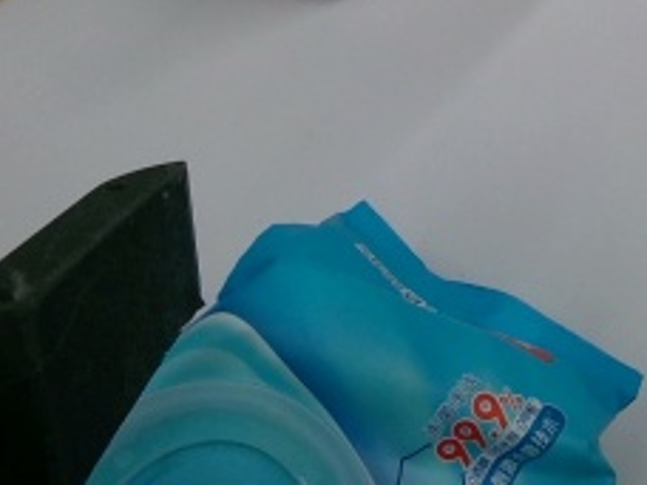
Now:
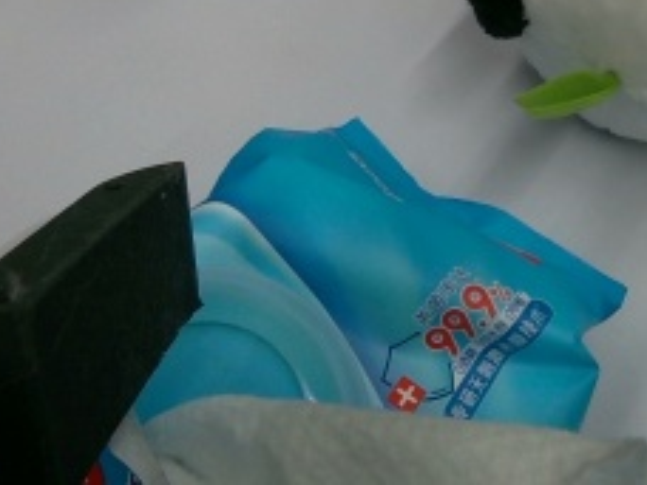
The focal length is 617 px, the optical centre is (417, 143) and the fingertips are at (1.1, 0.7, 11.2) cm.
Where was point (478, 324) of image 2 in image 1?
[489, 435]
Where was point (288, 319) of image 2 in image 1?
[298, 436]
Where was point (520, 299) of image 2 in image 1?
[532, 406]
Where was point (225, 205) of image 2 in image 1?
[231, 315]
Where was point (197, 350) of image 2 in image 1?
[204, 468]
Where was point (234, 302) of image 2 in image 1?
[241, 418]
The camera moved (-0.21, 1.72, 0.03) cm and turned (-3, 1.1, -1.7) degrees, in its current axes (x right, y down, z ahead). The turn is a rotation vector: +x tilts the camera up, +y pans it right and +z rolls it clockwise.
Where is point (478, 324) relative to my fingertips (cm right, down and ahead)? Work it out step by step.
Same point in image 1: (489, 435)
Lens distortion: small
Without the rotation = (489, 435) rotated by (3, -1.1, 1.7) degrees = (468, 398)
Shift in y = 398 - 324 = 74 px
Pixels from centre = 398 - 143 = 255 px
Depth = (focal length · move down - pixels from centre · move ahead) / shift = (617 · 1.72 - 255 · 0.03) / 74 = (1061.24 - 7.65) / 74 = 1053.59 / 74 = 14.2 cm
Right of the camera = (x - centre x) · depth / focal length = (478 - 417) · 14.2 / 617 = 1.4 cm
Down from the camera = (y - centre y) · depth / focal length = (324 - 143) · 14.2 / 617 = 4.2 cm
From the fingertips = (right, down, depth) - fingertips = (1.4, 4.2, 14.2) - (1.1, 0.7, 11.2) = (0.3, 3.5, 3.0) cm
Between the fingers? no
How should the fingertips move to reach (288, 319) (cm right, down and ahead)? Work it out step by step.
Same point in image 1: (298, 436)
Lens distortion: small
Without the rotation = (298, 436) rotated by (3, -1.1, 1.7) degrees = (281, 395)
Shift in y = 395 - 319 = 76 px
Pixels from centre = 395 - 143 = 252 px
Depth = (focal length · move down - pixels from centre · move ahead) / shift = (617 · 1.72 - 252 · 0.03) / 76 = (1061.24 - 7.56) / 76 = 1053.68 / 76 = 13.9 cm
Right of the camera = (x - centre x) · depth / focal length = (288 - 417) · 13.9 / 617 = -2.9 cm
Down from the camera = (y - centre y) · depth / focal length = (319 - 143) · 13.9 / 617 = 4.0 cm
From the fingertips = (right, down, depth) - fingertips = (-2.9, 4.0, 13.9) - (1.1, 0.7, 11.2) = (-4.0, 3.3, 2.7) cm
Between the fingers? no
